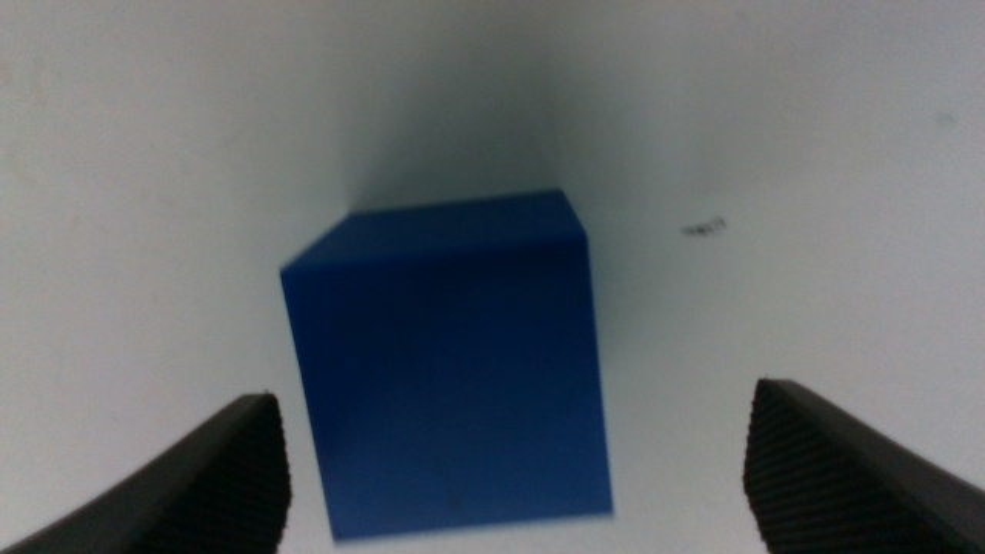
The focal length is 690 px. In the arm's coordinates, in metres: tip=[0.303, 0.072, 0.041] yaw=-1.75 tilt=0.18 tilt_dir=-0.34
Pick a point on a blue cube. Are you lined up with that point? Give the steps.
Blue cube: pixel (448, 370)
Going straight down, the gripper lands at: (521, 448)
Gap right in the picture ~ -0.014 m
Gap up in the picture ~ 0.015 m
Picture right, in the arm's axes = (cos(yaw), sin(yaw)) = (cos(-1.75), sin(-1.75)) = (-0.178, -0.984)
Picture up, in the arm's axes = (-sin(yaw), cos(yaw)) = (0.984, -0.178)
Move = gap right * picture right + gap up * picture up = -0.014 * (-0.178, -0.984) + 0.015 * (0.984, -0.178) = (0.017, 0.011) m
New position = tip + move = (0.303, 0.072) + (0.017, 0.011) = (0.320, 0.083) m
Length of the move = sqrt(0.017**2 + 0.011**2) = 0.02025 m
Lined up (within 0.02 m)? 0.02025 >= 0.02, so no
